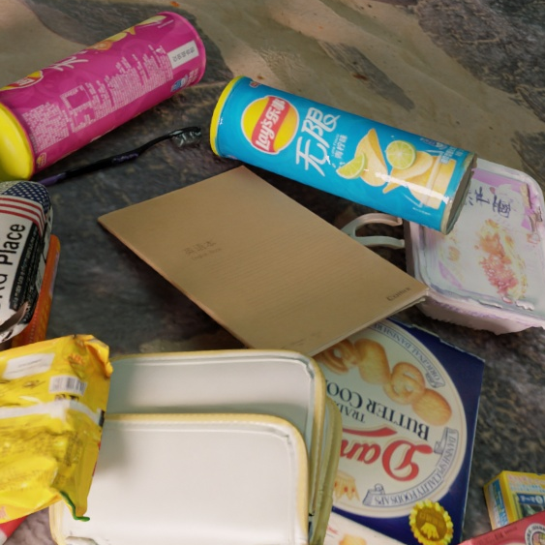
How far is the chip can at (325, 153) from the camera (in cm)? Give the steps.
Edge pixels: (213, 111), (465, 197)
Real size across the view ≈ 21.9 cm
Apparent size = sqrt((465 - 213)^2 + (197 - 111)^2) = 266 px
Focal length ≈ 890 px
Distance from the camera = focal length * real size / apparent size = 890 * 21.9 / 266 = 73.3 cm
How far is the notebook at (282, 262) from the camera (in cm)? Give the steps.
Edge pixels: (99, 219), (425, 293)
Real size across the view ≈ 25.1 cm
Apparent size = sqrt((425 - 99)^2 + (293 - 219)^2) = 334 px
Distance from the camera = focal length * real size / apparent size = 890 * 25.1 / 334 = 66.9 cm
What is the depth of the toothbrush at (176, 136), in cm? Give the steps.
Edge pixels: (36, 181), (202, 133)
Real size across the view ≈ 14.0 cm
Apparent size = sqrt((202 - 36)^2 + (181 - 133)^2) = 173 px
Distance from the camera = focal length * real size / apparent size = 890 * 14.0 / 173 = 72.0 cm
